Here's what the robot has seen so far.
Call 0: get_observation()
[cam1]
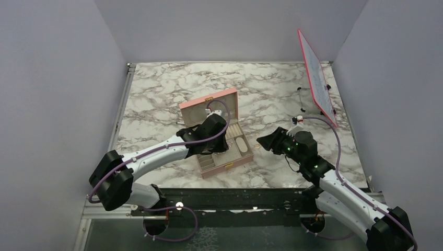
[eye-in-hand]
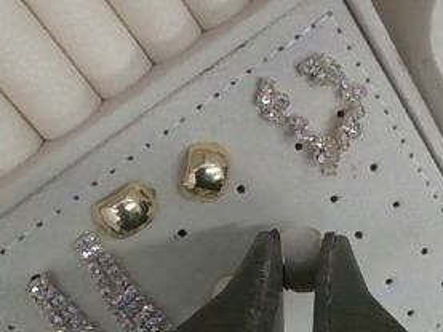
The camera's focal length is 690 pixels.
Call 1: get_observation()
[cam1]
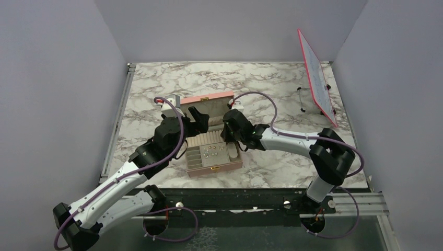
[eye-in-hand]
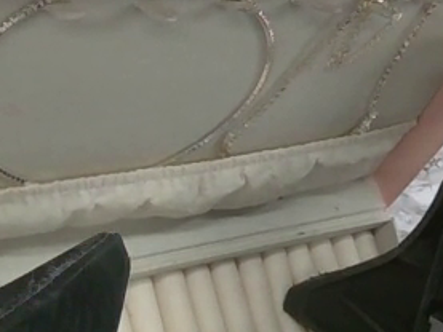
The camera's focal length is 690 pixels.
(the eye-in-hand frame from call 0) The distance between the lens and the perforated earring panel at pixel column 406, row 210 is 0.17 m.
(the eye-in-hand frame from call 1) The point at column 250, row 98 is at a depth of 0.26 m.
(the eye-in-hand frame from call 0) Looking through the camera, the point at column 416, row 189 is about 0.16 m away.
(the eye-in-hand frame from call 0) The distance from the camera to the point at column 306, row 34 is 0.15 m.
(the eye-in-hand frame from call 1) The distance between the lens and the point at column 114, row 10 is 0.20 m.
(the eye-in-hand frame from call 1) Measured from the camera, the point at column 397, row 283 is 0.28 m away.
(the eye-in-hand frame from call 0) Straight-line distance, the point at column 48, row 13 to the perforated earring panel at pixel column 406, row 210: 0.09 m.
